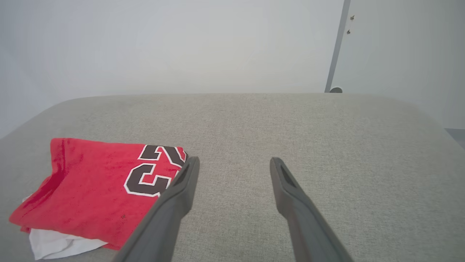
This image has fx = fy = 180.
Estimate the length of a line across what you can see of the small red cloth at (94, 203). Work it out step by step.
Actual size ≈ 12.6 cm
Edge pixels: (88, 238), (107, 143)
Size in the image = √((107 - 88)² + (238 - 143)²) = 97 px
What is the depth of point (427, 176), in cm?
22.7
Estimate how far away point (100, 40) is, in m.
0.652
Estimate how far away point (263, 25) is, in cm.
52.5
